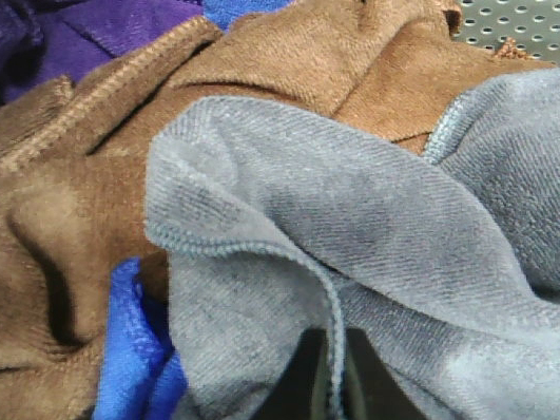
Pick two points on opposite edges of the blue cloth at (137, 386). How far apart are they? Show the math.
Physical size ≈ 2.1 cm
Opposite edges: (100, 380), (181, 394)
Apparent size = sqrt((181 - 100)^2 + (394 - 380)^2) = 82 px
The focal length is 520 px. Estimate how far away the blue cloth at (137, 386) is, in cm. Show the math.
Depth = focal length * physical size / apparent size = 520 * 2.1 / 82 = 13.3 cm
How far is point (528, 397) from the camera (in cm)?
18.3
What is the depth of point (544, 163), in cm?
16.4
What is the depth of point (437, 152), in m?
0.20
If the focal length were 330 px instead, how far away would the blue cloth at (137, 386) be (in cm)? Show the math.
Depth = focal length * physical size / apparent size = 330 * 2.1 / 82 = 8.5 cm
